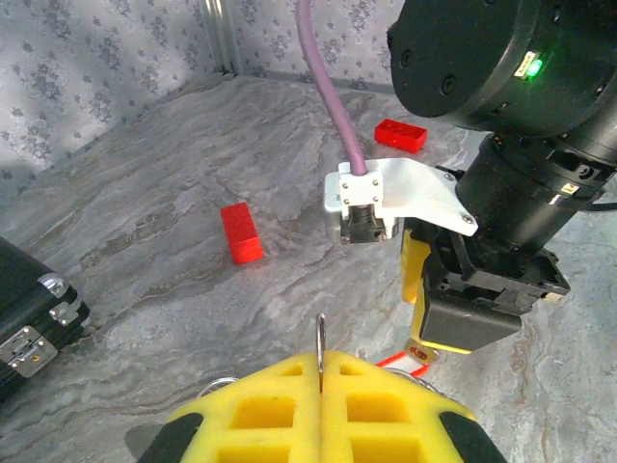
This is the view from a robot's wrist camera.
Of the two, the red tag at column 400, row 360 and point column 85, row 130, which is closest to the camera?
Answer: The red tag at column 400, row 360
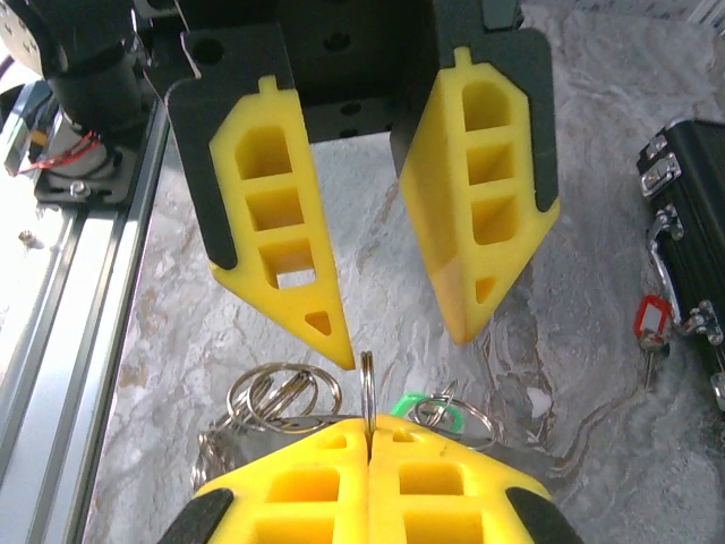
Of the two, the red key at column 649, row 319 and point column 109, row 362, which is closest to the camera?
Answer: Point column 109, row 362
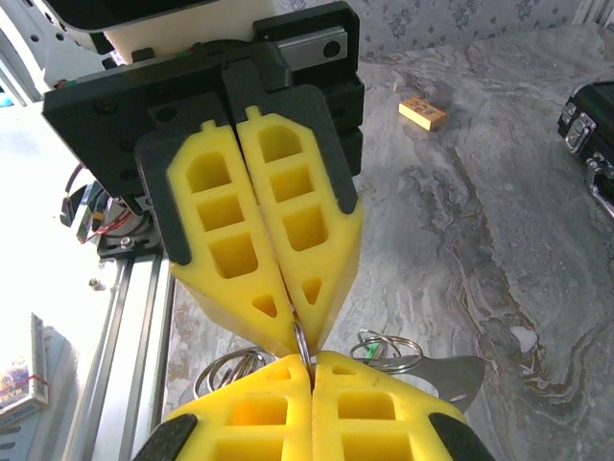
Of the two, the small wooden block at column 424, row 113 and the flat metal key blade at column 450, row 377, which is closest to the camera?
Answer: The flat metal key blade
